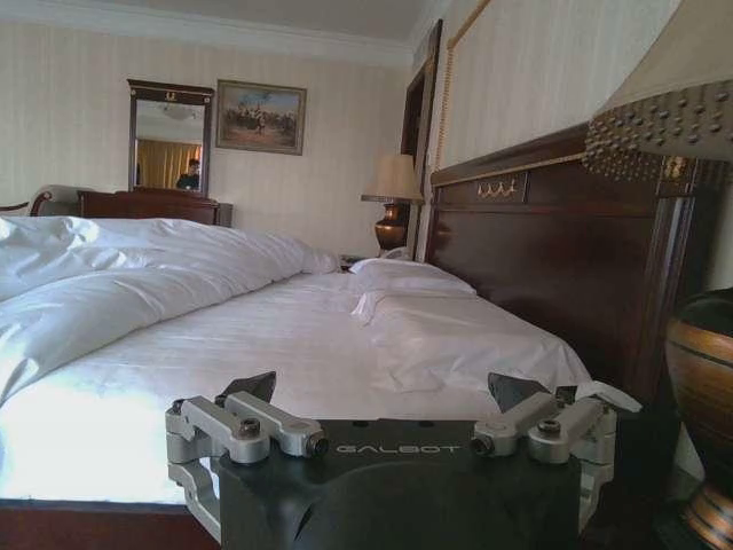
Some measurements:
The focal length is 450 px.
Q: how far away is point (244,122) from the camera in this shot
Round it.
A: around 13 ft
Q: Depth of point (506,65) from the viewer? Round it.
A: around 6 ft
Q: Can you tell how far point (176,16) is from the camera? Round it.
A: around 13 ft
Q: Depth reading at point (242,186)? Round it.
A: around 14 ft
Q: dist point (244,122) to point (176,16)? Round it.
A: around 3 ft
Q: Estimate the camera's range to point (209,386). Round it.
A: around 3 ft
